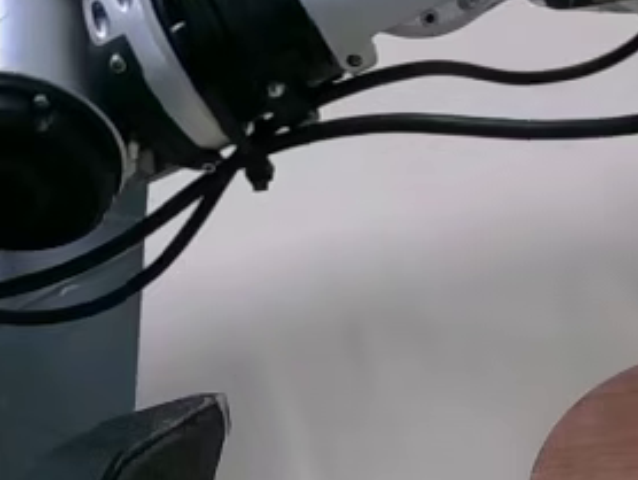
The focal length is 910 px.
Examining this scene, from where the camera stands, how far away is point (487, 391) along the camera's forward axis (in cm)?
31.5

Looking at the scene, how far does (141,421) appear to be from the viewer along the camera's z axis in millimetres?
92

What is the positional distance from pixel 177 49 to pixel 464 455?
0.154m

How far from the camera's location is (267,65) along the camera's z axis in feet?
0.878

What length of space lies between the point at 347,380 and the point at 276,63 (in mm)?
126

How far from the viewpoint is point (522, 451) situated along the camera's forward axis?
0.290m

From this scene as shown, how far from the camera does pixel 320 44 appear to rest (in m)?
0.264

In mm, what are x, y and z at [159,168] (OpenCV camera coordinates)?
(-49, -22, 299)

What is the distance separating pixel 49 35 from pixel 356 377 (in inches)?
6.05

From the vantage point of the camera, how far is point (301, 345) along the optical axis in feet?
1.179

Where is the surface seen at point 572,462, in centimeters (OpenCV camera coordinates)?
(7.9, 6.9, 27.1)

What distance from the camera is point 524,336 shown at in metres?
0.332

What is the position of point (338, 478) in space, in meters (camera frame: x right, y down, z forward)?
(0.007, 0.080, 0.300)

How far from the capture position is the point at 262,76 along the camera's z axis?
10.63 inches

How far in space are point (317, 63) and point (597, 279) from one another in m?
0.150

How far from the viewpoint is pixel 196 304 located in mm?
396

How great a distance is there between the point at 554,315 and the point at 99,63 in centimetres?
18.1

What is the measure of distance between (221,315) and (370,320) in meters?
0.066
